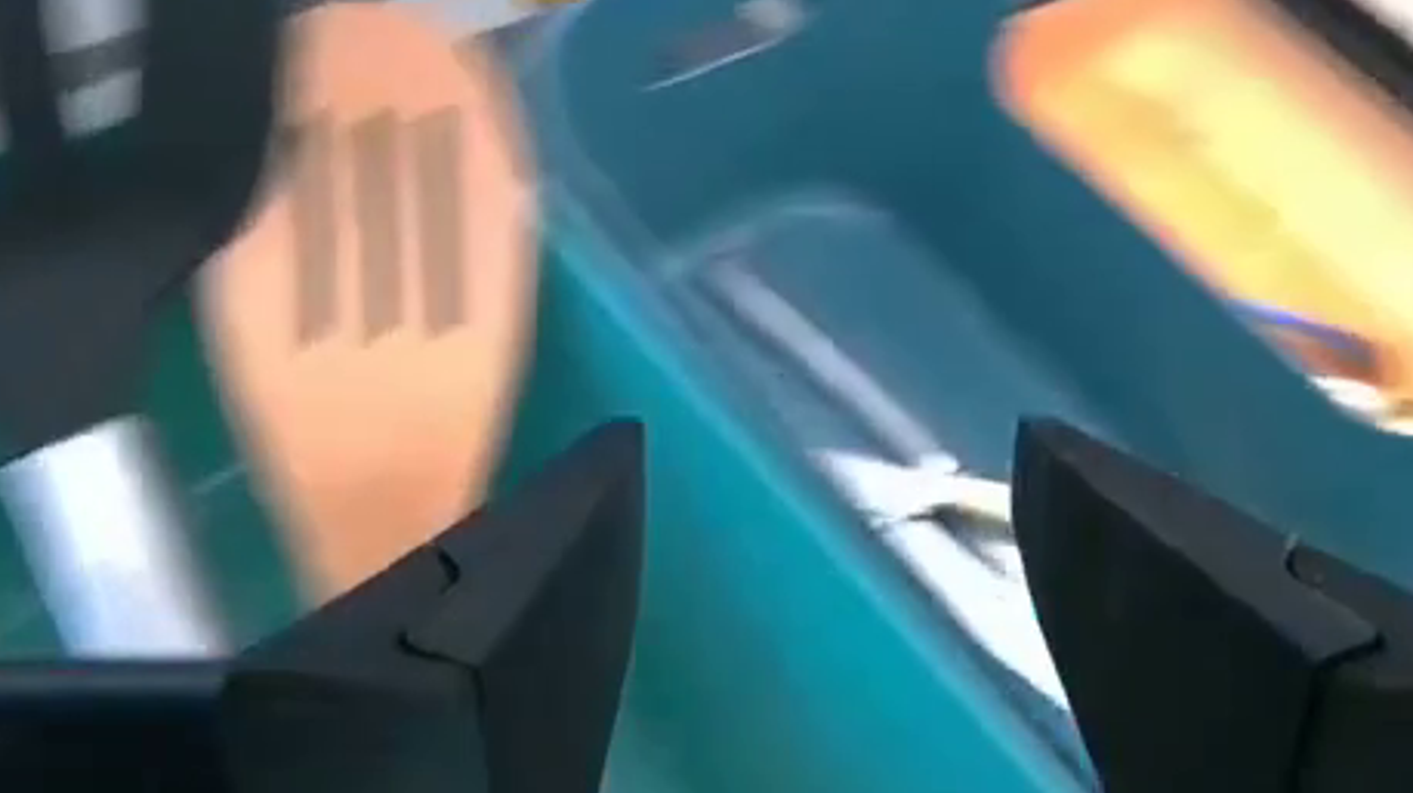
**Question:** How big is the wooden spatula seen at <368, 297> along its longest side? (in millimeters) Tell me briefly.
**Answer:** Tip to tip, the wooden spatula seen at <368, 297> measures about 101 millimetres.

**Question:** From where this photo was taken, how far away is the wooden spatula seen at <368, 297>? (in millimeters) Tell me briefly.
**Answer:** Looking through the camera, the wooden spatula seen at <368, 297> is about 188 millimetres away.

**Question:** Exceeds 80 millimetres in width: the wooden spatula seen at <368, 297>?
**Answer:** No

